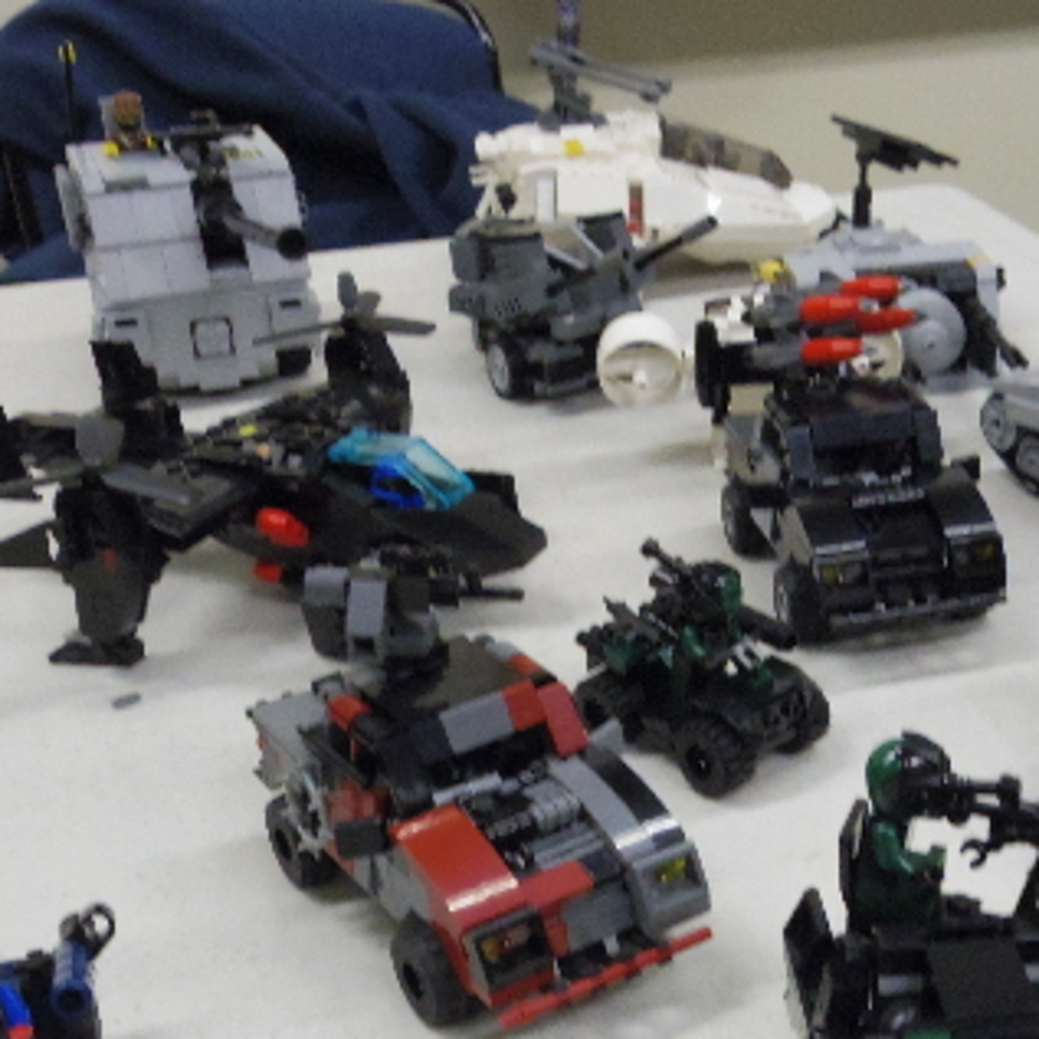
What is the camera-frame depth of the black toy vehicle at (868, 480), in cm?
53.6
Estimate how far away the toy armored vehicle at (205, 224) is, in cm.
72.4
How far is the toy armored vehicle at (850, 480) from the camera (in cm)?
53.6
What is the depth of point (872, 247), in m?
0.65
